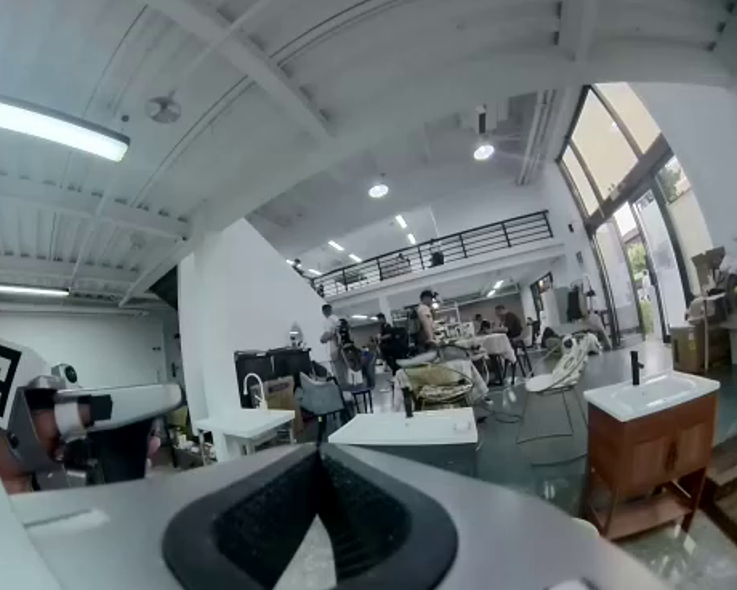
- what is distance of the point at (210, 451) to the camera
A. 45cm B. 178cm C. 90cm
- B
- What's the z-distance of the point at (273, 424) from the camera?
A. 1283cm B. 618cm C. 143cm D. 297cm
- C
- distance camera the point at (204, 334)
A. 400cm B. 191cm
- B
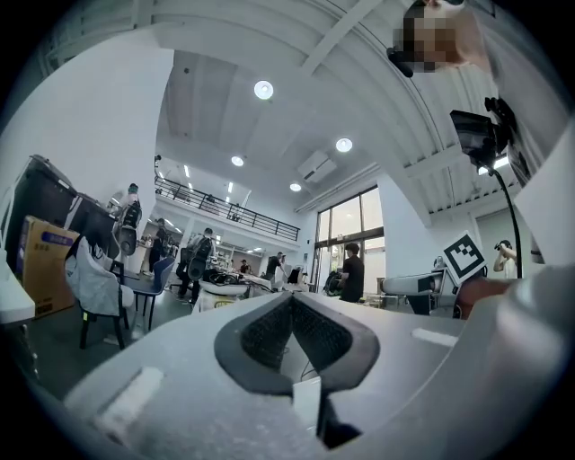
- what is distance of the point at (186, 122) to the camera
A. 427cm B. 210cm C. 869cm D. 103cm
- A
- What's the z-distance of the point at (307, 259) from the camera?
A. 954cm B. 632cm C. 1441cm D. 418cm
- B
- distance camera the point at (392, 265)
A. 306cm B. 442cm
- A
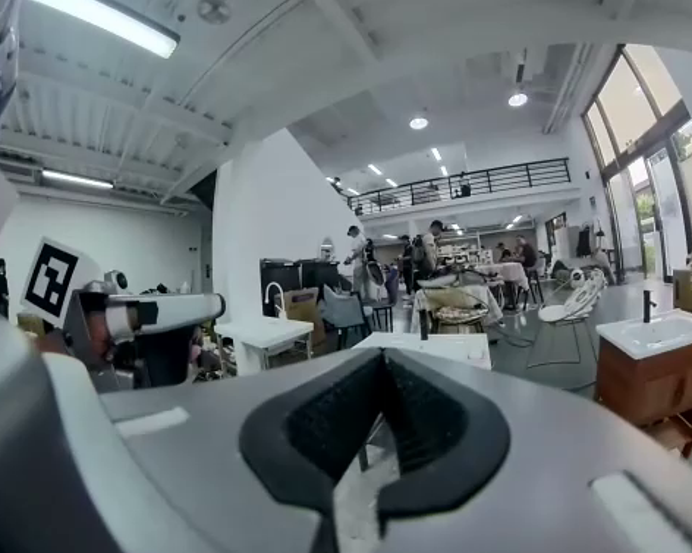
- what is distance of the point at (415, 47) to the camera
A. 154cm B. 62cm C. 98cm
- C
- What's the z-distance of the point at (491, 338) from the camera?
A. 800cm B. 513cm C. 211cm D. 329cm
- C
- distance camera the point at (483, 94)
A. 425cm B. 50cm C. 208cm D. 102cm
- A
